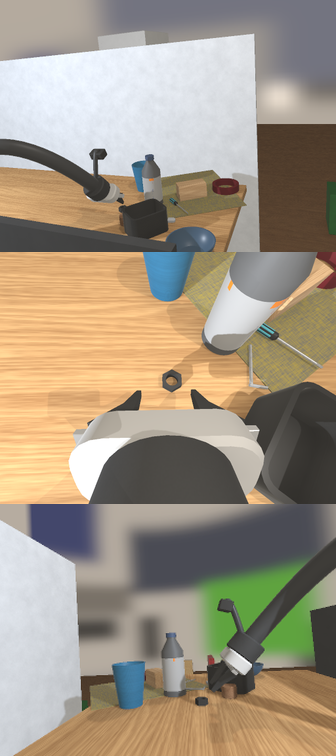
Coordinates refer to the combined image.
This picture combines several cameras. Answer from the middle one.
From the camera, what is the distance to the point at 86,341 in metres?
0.233

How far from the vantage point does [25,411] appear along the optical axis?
197mm

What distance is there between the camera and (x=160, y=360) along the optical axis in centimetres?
23.0

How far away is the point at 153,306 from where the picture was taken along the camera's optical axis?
0.855 ft

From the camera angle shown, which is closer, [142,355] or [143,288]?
[142,355]

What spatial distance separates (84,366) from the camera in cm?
22.0

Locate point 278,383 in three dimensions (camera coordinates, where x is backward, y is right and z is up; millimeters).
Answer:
(-225, 161, -8)

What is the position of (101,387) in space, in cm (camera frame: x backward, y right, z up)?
(-21.2, -9.2, -1.3)

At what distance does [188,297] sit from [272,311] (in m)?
0.154

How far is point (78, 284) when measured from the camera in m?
0.268

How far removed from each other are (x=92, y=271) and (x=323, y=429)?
428 mm

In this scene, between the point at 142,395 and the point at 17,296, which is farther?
the point at 17,296

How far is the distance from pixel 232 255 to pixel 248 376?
257 mm

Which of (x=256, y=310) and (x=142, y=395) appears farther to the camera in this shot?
(x=142, y=395)

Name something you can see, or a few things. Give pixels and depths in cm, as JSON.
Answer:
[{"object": "hex key", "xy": [251, 372], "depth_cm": 22.4}, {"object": "bottle", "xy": [252, 295], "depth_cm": 13.6}, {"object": "screwdriver", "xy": [274, 336], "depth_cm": 23.8}, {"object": "bin", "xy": [298, 444], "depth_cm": 19.8}, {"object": "nut", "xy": [172, 375], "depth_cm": 21.4}, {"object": "cup", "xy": [167, 273], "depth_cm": 20.9}]

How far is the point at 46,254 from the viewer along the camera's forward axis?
28.7cm

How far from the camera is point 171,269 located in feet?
0.667

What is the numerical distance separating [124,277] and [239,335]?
0.230 meters
